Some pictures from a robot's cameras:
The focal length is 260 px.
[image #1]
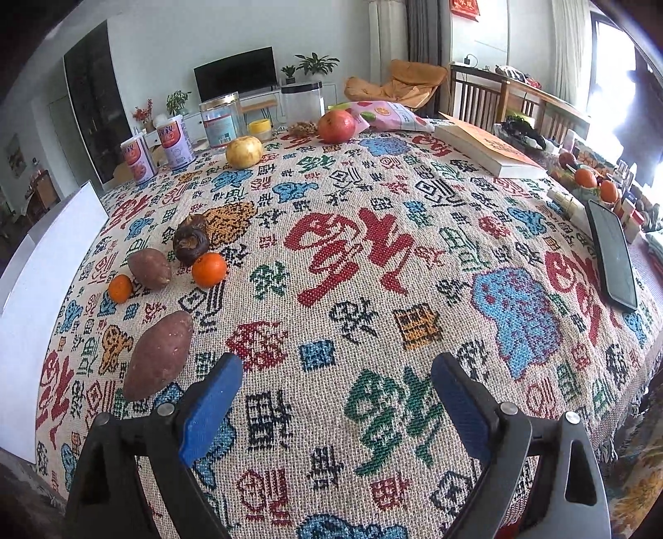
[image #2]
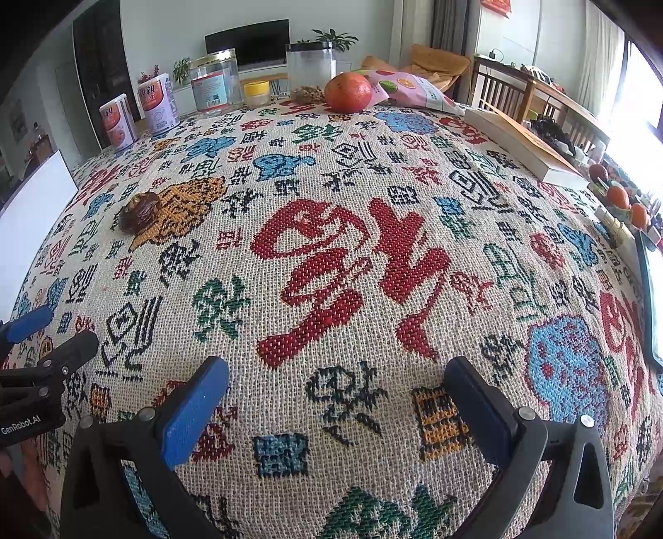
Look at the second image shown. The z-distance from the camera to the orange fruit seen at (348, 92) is 10.7 inches.
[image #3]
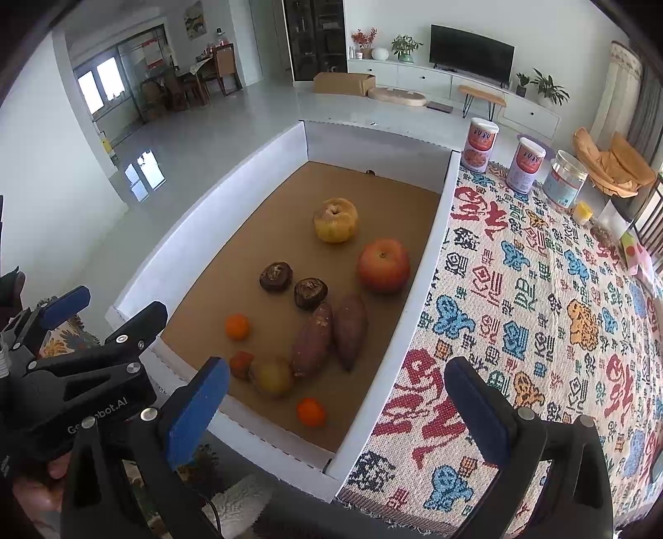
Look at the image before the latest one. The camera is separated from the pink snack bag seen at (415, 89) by 12.4 inches.
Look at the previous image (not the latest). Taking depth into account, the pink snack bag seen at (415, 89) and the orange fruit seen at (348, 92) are 5.5 inches apart.
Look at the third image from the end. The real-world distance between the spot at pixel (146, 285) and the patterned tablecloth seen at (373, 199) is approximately 10.4 inches.
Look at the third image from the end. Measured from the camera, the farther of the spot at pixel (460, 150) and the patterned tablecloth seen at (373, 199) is the spot at pixel (460, 150).
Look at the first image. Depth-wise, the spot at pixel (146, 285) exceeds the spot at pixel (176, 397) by 2.3 inches.
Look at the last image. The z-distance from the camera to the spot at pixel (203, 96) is 107.7 inches.
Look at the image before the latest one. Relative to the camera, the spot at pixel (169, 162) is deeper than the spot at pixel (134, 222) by 3.5 inches.
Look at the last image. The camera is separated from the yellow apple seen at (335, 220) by 13.0 inches.
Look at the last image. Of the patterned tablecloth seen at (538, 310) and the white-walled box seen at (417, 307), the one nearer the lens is the white-walled box.
